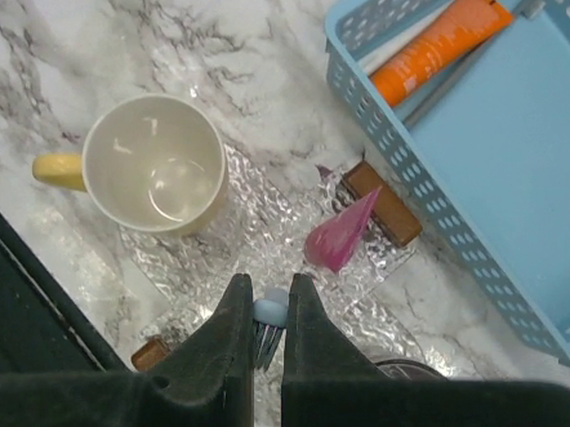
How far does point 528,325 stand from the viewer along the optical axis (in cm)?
34.8

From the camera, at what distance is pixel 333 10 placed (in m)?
0.330

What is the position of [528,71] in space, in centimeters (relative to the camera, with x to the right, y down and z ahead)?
(20.2, -11.8, 41.4)

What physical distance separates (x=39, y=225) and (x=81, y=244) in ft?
0.117

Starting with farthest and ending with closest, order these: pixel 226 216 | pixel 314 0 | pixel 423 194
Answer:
pixel 314 0, pixel 226 216, pixel 423 194

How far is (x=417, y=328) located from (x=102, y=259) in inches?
9.67

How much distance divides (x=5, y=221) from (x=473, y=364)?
0.375m

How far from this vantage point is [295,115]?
0.405 m

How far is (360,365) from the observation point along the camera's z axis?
80 mm

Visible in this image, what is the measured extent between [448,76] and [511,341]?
21.4 centimetres

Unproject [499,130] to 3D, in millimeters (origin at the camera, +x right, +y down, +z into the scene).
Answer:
(175, -67, 406)

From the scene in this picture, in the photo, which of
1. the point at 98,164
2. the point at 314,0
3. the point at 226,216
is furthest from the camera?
the point at 314,0

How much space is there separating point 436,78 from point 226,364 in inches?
14.80

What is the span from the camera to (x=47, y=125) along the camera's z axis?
0.397m

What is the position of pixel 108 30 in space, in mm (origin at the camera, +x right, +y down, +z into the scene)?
(-141, -147, 409)

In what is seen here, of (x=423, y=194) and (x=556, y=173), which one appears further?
(x=556, y=173)

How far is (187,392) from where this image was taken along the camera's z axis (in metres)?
0.069

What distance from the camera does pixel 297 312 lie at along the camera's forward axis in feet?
0.354

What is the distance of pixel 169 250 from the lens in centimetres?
38.7

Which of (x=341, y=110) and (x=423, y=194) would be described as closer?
(x=423, y=194)

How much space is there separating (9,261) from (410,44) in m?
0.348

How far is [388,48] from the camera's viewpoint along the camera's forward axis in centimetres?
40.5

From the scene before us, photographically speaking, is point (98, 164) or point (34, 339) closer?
point (98, 164)
